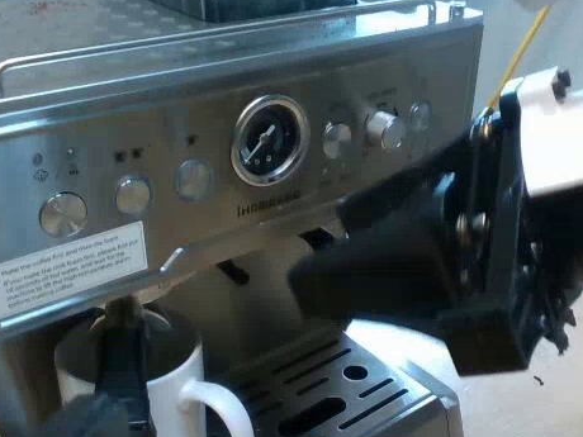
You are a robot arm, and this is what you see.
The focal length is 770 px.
closer to camera (the white mug at (179, 413) vs the machine at (211, 229)):
the machine
d(the pressure gauge at (270, 141), the machine at (211, 229)):
5.2 cm
the spot at pixel (133, 313) to the white mug at (179, 413) straight line:
8.1 cm
